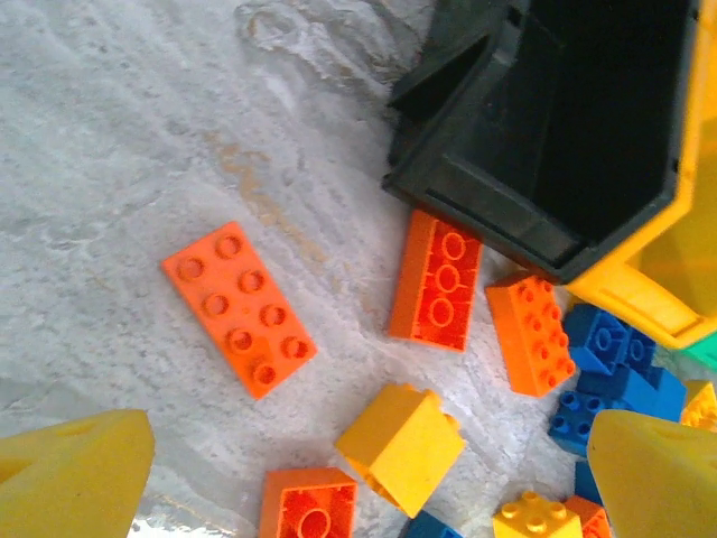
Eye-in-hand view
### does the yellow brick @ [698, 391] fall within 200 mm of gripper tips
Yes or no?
No

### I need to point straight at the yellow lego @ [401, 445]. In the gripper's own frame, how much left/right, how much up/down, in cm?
Aligning the claw with the yellow lego @ [401, 445] in the gripper's own frame takes 1.3 cm right and 6.7 cm down.

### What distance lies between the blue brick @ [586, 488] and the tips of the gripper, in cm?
Straight-line range from the fingertips to the blue brick @ [586, 488]: 24.0 cm.

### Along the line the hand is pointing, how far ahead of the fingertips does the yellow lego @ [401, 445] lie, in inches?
For the fingertips to be even with the yellow lego @ [401, 445], the arm must advance 2.3 in.

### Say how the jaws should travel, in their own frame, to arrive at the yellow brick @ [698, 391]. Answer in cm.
The TCP reaches the yellow brick @ [698, 391] after a tool-frame translation of 23.9 cm right, 14.3 cm down and 17.9 cm forward.

